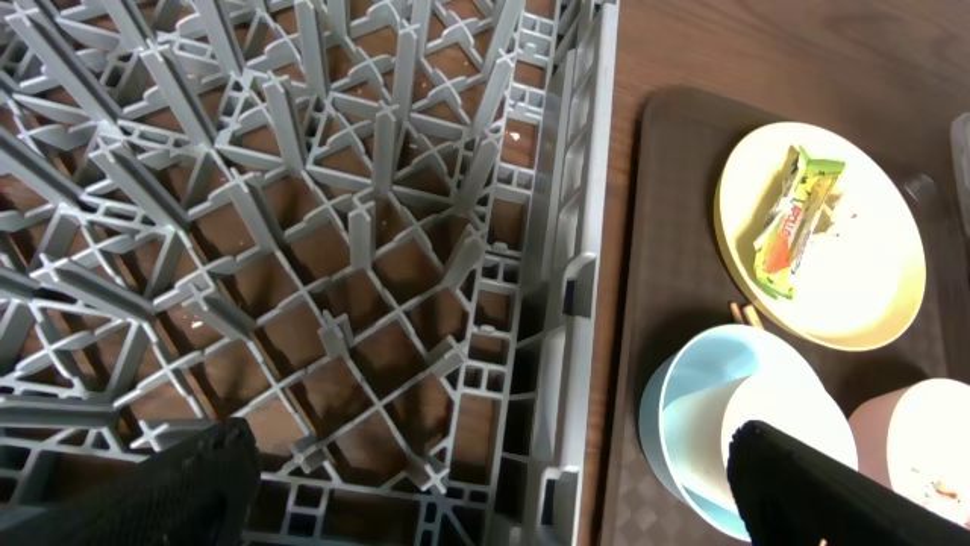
Euclidean the light blue bowl at pixel 732,351–the yellow plate at pixel 851,311	5.5 inches.
the yellow plate at pixel 851,311 est. width	7.0 inches.
the dish rack at pixel 305,175 distance to camera	11.9 inches.
